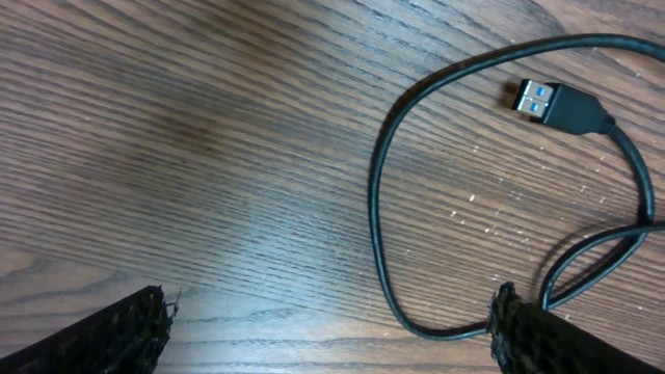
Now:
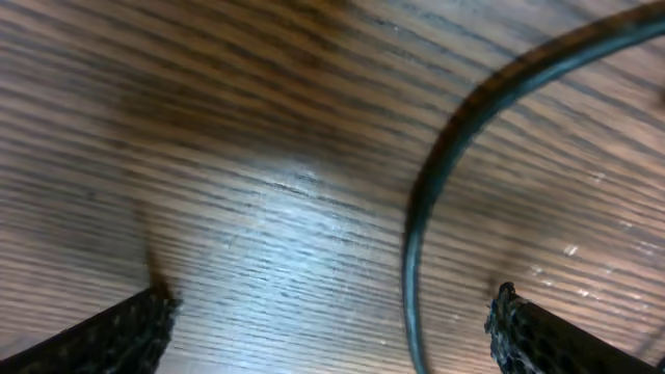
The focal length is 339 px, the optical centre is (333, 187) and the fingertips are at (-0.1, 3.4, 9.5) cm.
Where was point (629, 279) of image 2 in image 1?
[511, 219]
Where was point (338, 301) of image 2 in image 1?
[329, 238]
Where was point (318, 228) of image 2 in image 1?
[316, 183]
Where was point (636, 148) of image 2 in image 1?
[493, 131]
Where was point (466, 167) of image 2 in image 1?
[399, 143]
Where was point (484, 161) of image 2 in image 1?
[410, 139]
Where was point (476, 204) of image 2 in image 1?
[409, 166]
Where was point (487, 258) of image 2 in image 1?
[421, 204]
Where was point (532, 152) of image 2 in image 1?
[435, 133]
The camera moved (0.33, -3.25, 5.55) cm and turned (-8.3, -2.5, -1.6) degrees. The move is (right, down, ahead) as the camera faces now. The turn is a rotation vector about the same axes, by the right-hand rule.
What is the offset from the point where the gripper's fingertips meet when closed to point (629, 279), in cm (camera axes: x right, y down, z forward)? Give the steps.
In image 1: (511, 219)
Lens distortion: small
Corrected for the turn = (511, 219) rotated by (8.3, 2.5, 1.6) degrees = (529, 175)
Shift in y = 175 − 279 = -104 px
Pixels from centre = 175 − 187 = -12 px
Depth = (focal length × move down − pixels from centre × move ahead) ÷ shift = (339 × (-3.25) − (-12) × 5.55) ÷ (-104) = (-1101.75 − (-66.6)) ÷ (-104) = -1035.15 ÷ (-104) = 10.0 cm
Right of the camera ≈ 8.9 cm
Down from the camera ≈ 2.7 cm
Offset = (right, down, depth) − fingertips = (8.9, 2.7, 10.0) − (-0.1, 3.4, 9.5) = (9.0, -0.7, 0.5) cm
Would the fingertips close on that exact spot? no
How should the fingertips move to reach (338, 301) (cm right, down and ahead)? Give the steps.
In image 1: (329, 238)
Lens distortion: small
Corrected for the turn = (329, 238) rotated by (8.3, 2.5, 1.6) degrees = (343, 189)
Shift in y = 189 − 301 = -112 px
Pixels from centre = 189 − 187 = 2 px
Depth = (focal length × move down − pixels from centre × move ahead) ÷ shift = (339 × (-3.25) − 2 × 5.55) ÷ (-112) = (-1101.75 − 11.1) ÷ (-112) = -1112.85 ÷ (-112) = 9.9 cm
Right of the camera = (x − centre x) × depth ÷ focal length = (338 − 333) × 9.9 ÷ 339 = 0.1 cm
Down from the camera = (y − centre y) × depth ÷ focal length = (301 − 187) × 9.9 ÷ 339 = 3.3 cm
Offset = (right, down, depth) − fingertips = (0.1, 3.3, 9.9) − (-0.1, 3.4, 9.5) = (0.2, -0.1, 0.4) cm
Would the fingertips close on that exact spot? yes
